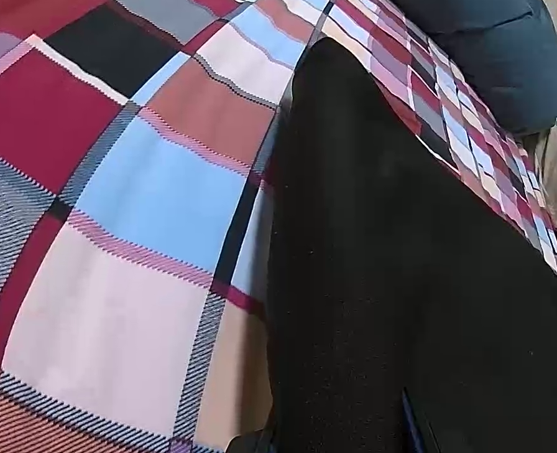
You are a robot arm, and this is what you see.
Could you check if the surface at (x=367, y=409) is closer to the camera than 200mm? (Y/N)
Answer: Y.
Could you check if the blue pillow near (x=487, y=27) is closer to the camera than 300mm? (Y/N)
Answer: N.
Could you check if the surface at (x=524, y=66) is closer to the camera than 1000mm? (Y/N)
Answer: Y.
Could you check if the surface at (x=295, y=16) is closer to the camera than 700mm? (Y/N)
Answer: Y.
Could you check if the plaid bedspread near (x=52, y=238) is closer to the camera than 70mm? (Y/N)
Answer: N.
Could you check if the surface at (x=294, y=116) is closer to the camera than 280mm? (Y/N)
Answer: Y.
